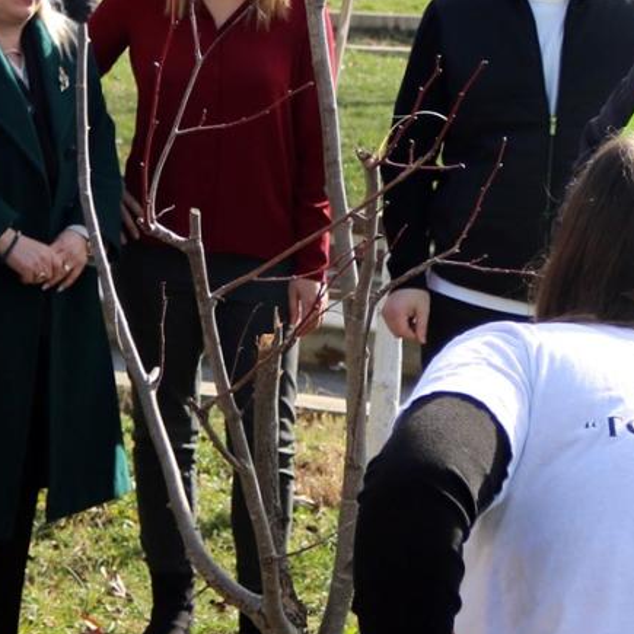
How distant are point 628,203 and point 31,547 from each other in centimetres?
389

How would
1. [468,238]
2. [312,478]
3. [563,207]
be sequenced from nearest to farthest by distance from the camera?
[563,207]
[468,238]
[312,478]

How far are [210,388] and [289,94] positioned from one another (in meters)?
2.42

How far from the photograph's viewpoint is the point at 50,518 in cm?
474

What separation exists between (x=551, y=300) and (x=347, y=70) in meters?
13.8

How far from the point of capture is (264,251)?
479 centimetres

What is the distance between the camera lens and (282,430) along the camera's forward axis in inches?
190

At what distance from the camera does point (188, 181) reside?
15.6 ft

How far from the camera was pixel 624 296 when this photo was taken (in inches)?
87.4

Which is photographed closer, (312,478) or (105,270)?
(105,270)

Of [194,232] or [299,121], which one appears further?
[299,121]

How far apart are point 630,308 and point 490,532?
0.35 meters

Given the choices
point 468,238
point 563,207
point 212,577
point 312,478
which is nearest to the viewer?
point 563,207

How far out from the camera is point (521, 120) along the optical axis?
4545 millimetres

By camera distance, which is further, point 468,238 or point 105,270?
point 468,238

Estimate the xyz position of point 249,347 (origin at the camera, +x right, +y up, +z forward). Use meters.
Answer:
(-0.17, -0.08, 4.79)

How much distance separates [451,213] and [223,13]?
78 centimetres

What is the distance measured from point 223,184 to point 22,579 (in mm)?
1145

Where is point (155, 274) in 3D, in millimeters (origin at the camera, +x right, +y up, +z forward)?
(-408, 107, 4798)

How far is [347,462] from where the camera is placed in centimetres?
289

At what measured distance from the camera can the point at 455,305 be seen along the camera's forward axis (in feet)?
15.2

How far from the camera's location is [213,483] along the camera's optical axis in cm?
648

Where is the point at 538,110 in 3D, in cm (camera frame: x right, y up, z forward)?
(53, 50, 454)
